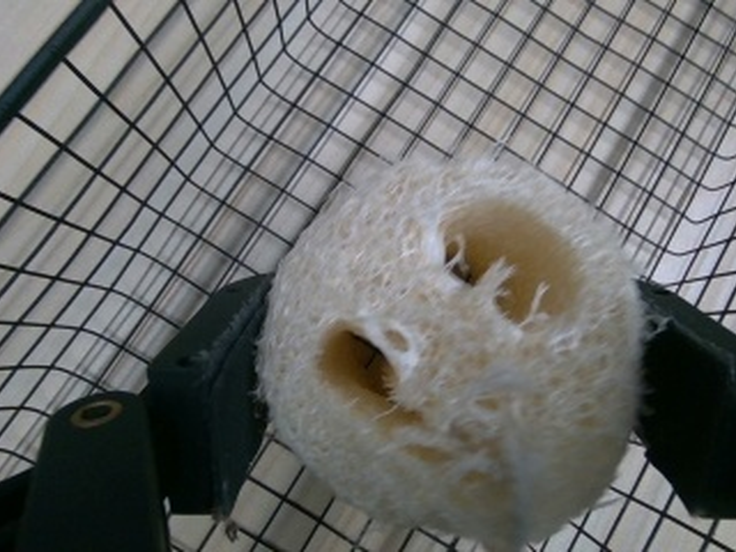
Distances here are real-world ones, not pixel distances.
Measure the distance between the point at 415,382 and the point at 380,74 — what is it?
129 millimetres

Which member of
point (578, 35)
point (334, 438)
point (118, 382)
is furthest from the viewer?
point (578, 35)

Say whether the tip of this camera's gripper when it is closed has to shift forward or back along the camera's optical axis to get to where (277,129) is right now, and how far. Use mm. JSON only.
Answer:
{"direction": "forward", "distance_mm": 50}

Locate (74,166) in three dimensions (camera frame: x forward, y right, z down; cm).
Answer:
(15.9, -9.0, -3.4)

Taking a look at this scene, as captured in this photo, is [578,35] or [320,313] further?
[578,35]

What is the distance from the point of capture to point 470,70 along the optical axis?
16.9 cm

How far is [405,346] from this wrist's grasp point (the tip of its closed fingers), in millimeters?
45

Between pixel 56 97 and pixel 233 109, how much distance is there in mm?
58

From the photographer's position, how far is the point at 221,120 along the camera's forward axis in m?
0.16

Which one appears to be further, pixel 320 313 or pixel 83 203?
pixel 83 203

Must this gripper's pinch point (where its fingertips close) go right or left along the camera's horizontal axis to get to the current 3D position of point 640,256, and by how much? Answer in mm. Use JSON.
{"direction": "right", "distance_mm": 77}

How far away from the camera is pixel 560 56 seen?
6.71 inches

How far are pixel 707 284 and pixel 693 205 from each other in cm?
2.8

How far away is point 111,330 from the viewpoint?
152 mm

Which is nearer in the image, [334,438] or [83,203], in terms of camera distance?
[334,438]

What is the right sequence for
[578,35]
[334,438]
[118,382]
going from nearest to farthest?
1. [334,438]
2. [118,382]
3. [578,35]

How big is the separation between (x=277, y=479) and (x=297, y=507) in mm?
10

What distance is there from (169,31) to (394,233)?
0.440ft

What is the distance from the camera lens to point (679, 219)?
166 mm

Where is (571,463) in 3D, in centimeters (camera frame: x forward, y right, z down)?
(6.6, 2.8, 2.5)

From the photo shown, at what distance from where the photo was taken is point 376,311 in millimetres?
71

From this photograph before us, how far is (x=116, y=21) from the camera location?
0.17 m

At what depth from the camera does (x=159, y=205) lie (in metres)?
0.16

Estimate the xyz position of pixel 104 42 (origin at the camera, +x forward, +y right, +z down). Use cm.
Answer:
(16.5, -8.5, -7.5)

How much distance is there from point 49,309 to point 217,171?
64 millimetres

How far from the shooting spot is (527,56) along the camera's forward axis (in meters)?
0.17

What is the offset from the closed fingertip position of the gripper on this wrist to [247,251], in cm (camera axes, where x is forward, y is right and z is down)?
(4.4, -5.3, -1.5)
